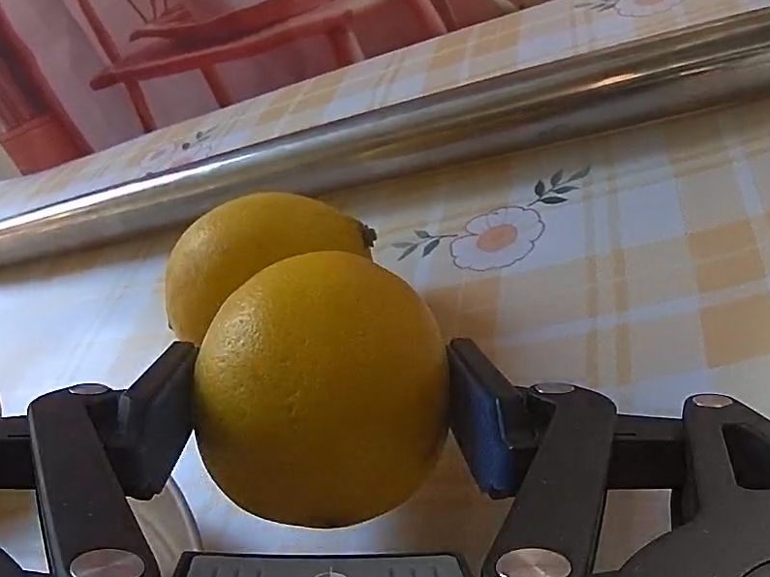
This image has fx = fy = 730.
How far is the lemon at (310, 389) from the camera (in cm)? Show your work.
Physical size: about 4.4 cm
Edge pixels: (195, 389), (446, 389)
Apparent size = 446 - 195 = 251 px
Distance = focal length * physical size / apparent size = 730 * 4.4 / 251 = 12.8 cm
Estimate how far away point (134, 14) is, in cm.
80.4
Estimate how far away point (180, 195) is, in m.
0.32
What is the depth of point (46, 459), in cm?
7.6
